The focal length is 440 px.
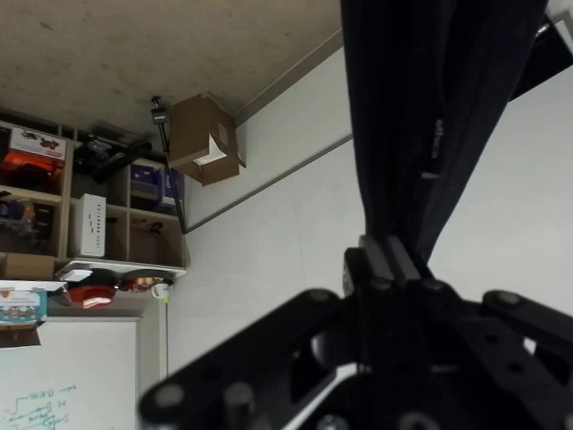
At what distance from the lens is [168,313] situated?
2.971 metres

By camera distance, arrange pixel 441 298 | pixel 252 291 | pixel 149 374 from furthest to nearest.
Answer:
1. pixel 149 374
2. pixel 252 291
3. pixel 441 298

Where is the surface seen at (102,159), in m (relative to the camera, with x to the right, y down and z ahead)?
(-1.193, -0.363, 2.868)

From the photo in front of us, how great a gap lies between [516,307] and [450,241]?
1395 millimetres

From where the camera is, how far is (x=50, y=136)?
8.441 feet

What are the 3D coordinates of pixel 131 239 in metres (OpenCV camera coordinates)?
(-1.040, 0.162, 2.955)

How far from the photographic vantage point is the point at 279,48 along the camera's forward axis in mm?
2174

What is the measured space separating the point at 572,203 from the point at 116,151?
8.404 ft

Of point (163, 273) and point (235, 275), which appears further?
point (163, 273)

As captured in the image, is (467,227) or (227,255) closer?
(467,227)

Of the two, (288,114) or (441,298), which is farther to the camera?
(288,114)

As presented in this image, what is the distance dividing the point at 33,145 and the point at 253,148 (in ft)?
4.053

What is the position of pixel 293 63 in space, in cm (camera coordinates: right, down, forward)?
(3.9, -79.5, 228.8)

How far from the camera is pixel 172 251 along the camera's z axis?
3015mm

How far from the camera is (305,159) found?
2104mm

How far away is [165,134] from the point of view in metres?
2.744

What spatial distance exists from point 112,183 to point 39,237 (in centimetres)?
62.9

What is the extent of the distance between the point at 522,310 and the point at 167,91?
252.1 cm

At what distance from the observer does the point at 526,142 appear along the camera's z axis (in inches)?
50.61

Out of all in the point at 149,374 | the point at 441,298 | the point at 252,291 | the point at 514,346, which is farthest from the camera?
the point at 149,374

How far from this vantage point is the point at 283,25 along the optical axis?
2.022 metres

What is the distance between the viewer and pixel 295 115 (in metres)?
2.231

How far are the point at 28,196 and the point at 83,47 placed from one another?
928mm
